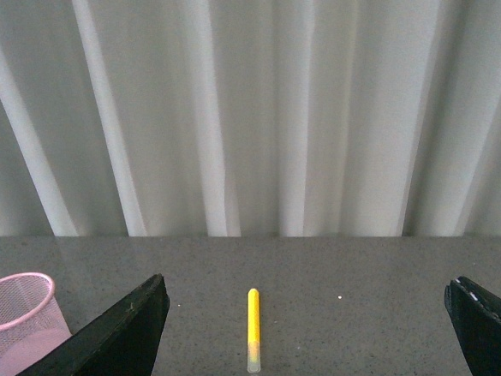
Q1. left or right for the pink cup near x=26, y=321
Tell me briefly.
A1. The pink cup near x=26, y=321? left.

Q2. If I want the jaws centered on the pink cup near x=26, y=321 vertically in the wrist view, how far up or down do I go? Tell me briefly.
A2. Moving 21.2 centimeters down aligns it.

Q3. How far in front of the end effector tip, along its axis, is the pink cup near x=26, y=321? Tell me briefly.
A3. 17.3 centimeters ahead.

